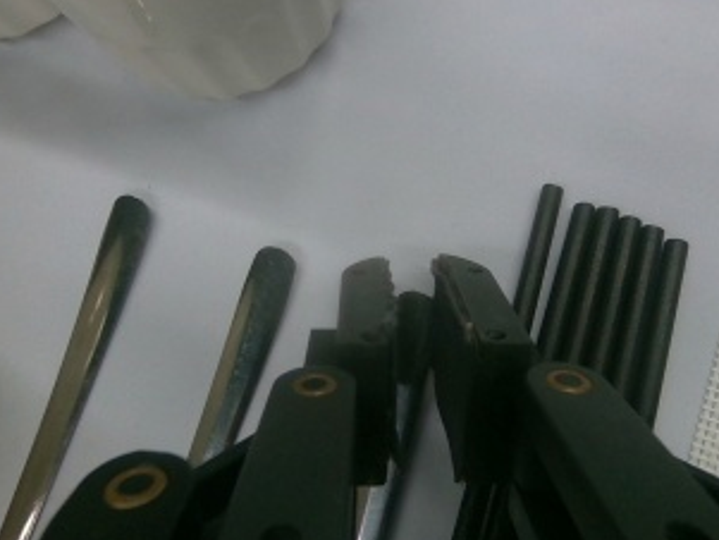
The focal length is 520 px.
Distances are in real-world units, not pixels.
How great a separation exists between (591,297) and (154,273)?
95 mm

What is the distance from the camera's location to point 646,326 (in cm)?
10.3

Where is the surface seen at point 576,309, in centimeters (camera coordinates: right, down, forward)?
(4.4, 0.8, 10.4)

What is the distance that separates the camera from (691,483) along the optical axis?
0.168 feet

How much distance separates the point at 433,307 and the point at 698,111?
0.245 feet

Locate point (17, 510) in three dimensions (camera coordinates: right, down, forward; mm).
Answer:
(-75, 53, 115)

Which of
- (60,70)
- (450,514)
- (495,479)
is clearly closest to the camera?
(495,479)

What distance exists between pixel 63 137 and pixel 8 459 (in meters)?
0.077

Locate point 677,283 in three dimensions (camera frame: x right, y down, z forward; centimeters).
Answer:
(6.3, 0.3, 10.2)

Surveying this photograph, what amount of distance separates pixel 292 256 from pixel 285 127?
0.031 m

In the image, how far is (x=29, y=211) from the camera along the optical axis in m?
0.126

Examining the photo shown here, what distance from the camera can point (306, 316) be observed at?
0.113 metres

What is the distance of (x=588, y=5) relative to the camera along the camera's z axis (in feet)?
0.379

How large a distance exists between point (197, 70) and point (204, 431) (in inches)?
2.97

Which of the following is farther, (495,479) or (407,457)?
(407,457)

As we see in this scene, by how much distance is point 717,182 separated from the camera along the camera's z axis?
106 mm

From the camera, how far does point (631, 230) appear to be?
0.342ft

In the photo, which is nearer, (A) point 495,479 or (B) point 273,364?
(A) point 495,479

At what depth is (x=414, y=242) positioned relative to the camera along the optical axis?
0.113 meters

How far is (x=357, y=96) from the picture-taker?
0.392 feet

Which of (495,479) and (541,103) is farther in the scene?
(541,103)

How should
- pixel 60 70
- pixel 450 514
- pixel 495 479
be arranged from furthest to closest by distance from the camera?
1. pixel 60 70
2. pixel 450 514
3. pixel 495 479

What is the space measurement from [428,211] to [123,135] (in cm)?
7.6
